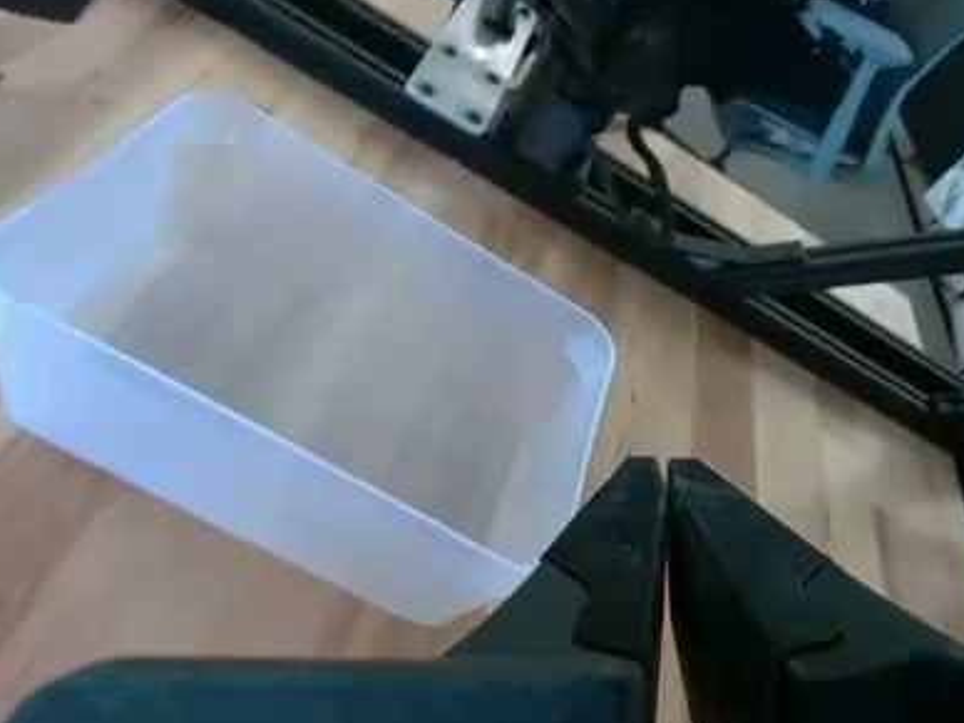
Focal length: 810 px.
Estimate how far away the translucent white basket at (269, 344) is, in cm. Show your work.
Physical span ~ 13.7 cm
Edges: (204, 518), (376, 185)
Span in the image = sqrt((376 - 204)**2 + (518 - 185)**2) = 375 px
Distance from the camera = focal length * physical span / span in the image = 810 * 13.7 / 375 = 29.6 cm
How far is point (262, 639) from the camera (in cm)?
25.2
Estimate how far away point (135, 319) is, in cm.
29.4
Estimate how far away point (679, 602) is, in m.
0.090
